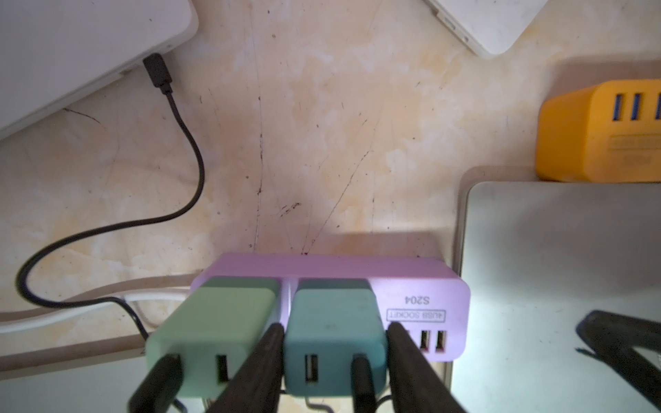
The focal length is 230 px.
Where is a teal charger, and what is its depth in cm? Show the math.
Pixel: (333, 329)
Opposite edges: (285, 339), (386, 337)
Apparent span = √((386 - 285)² + (339 - 337)²) = 101 px
Real span ≈ 3.7 cm
Depth = focal length × real span / apparent span = 230 × 3.7 / 101 = 8.4 cm
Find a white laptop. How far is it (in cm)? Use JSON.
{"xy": [71, 54], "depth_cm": 12.8}
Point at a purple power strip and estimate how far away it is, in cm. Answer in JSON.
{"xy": [422, 285], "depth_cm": 13.0}
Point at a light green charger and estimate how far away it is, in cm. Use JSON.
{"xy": [214, 322], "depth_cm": 9.2}
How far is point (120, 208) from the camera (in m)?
0.154
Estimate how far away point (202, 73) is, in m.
0.143
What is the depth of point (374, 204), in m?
0.155
